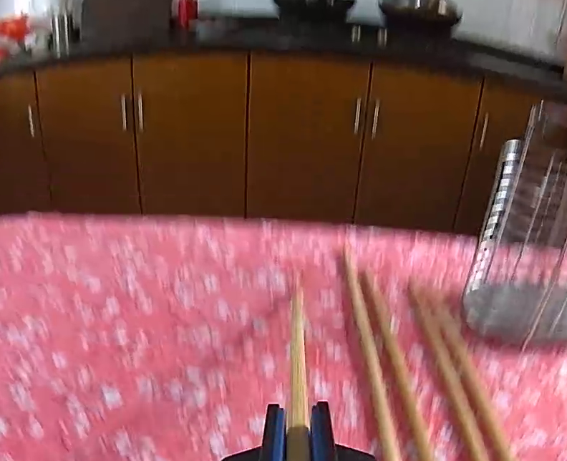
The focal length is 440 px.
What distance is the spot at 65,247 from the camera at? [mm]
384
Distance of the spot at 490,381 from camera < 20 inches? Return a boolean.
true
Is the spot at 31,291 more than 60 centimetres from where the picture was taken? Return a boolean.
false
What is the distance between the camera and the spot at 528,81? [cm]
126.9
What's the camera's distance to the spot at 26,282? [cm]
33.2
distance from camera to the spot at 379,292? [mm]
347
